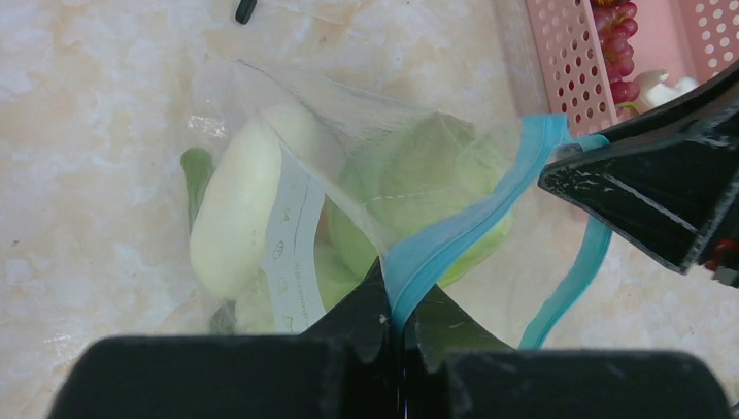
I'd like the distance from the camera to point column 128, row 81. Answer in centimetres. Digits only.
33.9
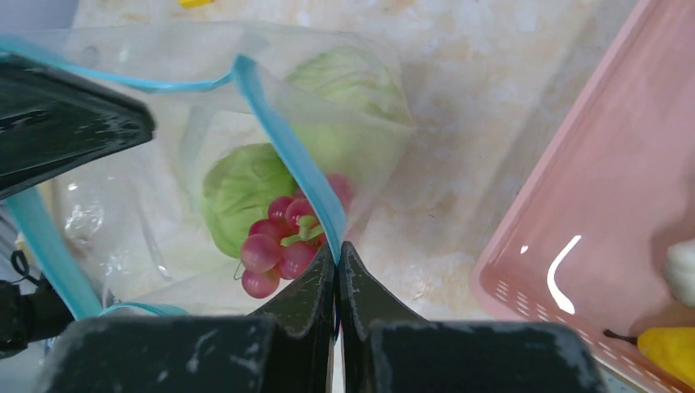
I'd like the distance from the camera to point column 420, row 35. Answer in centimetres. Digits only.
33.8
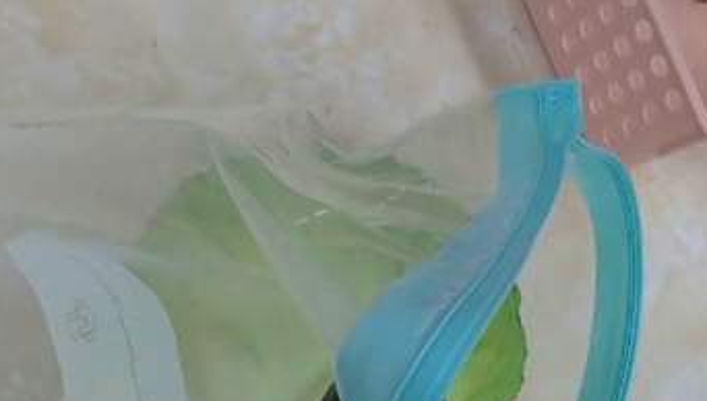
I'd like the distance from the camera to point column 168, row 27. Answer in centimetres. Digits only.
36.6
